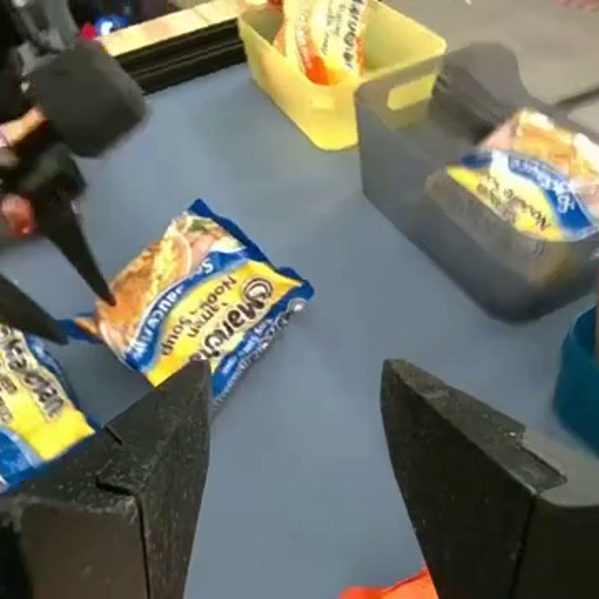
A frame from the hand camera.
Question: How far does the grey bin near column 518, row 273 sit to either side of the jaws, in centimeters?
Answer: I'd say 13.9 centimeters right.

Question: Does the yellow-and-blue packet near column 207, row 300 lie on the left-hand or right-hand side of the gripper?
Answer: For the yellow-and-blue packet near column 207, row 300, it's left.

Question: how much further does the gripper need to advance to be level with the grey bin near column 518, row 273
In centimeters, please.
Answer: 20.0 centimeters along the approach axis.

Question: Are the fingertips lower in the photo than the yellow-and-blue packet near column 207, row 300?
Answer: Yes.

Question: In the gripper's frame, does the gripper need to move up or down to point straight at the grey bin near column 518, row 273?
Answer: Go down.

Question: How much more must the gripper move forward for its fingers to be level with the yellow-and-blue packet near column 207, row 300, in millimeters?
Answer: Roughly 210 millimeters ahead of the tips.

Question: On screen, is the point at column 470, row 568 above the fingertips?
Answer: No.

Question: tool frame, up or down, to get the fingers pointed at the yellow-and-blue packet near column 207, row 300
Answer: The gripper should go down.

